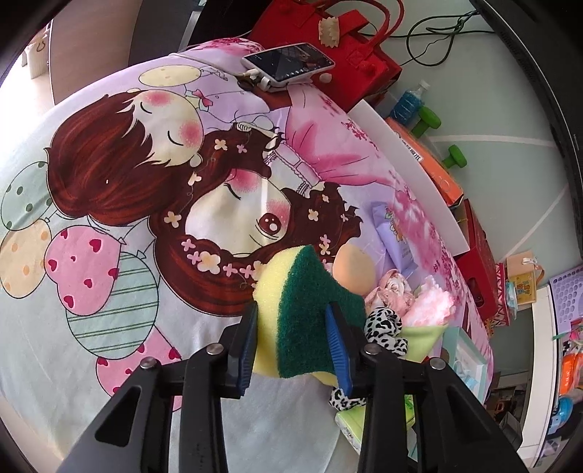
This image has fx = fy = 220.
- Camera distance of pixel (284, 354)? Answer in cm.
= 9.8
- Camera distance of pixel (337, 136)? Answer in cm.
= 28.8
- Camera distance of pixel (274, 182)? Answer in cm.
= 19.9
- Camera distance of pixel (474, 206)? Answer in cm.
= 57.7
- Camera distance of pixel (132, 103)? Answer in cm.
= 12.8
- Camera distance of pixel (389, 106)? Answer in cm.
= 51.8
